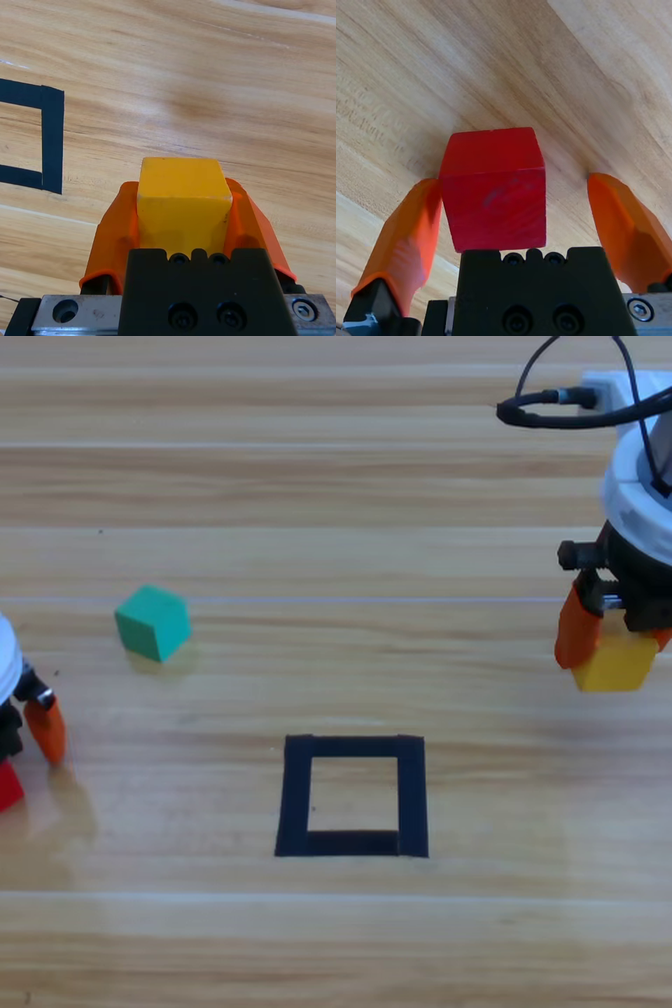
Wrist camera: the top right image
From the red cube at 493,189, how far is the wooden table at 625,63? 3.2 in
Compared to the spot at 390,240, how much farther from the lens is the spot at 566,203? 2.6 in
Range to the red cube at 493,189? 4.1 in
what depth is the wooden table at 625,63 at 4.8 in
